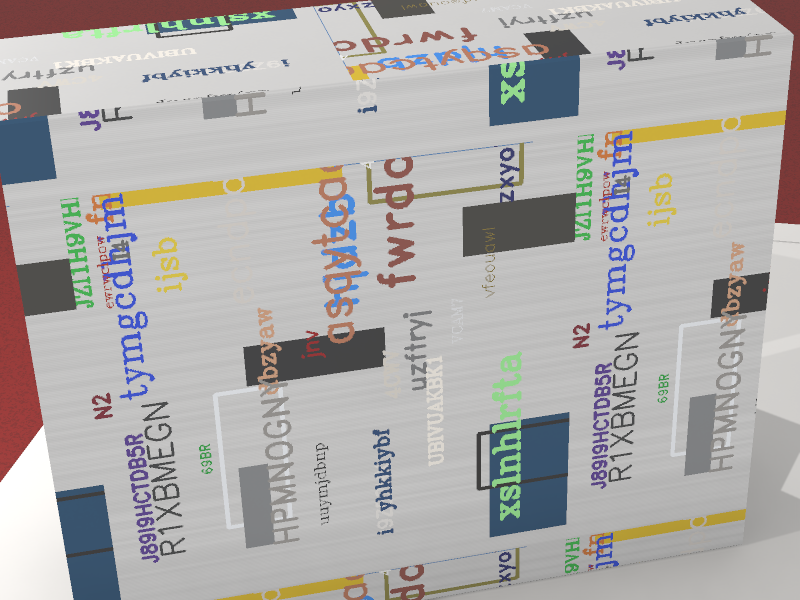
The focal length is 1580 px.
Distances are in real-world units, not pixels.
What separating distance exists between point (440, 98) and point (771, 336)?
0.247 metres

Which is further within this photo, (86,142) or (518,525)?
(518,525)

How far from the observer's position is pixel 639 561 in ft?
1.564

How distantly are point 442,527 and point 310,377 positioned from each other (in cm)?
6.7

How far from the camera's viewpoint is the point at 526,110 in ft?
1.293

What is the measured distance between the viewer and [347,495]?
0.440 m

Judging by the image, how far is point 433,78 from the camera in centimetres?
38.4

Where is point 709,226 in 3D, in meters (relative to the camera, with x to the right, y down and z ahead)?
(0.083, -0.020, 0.423)

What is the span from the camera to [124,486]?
422 millimetres

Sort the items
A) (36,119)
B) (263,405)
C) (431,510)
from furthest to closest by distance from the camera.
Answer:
(431,510) → (263,405) → (36,119)

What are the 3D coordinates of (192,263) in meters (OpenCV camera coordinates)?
(-0.052, -0.009, 0.394)

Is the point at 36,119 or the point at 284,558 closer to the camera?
the point at 36,119

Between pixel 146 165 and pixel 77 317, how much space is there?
0.146 ft

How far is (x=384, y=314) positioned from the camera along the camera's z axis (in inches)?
16.30

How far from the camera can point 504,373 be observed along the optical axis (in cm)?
43.2

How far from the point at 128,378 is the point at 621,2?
16.4cm

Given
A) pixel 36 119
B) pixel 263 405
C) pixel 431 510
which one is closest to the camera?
pixel 36 119

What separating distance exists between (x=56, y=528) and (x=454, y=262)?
0.173 m

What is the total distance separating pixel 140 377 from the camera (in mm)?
407

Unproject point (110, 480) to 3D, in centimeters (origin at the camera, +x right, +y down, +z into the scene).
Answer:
(-7.7, 4.8, 42.0)

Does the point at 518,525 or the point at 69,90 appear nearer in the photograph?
the point at 69,90

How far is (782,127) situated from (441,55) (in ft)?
0.307

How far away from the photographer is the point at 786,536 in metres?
0.487
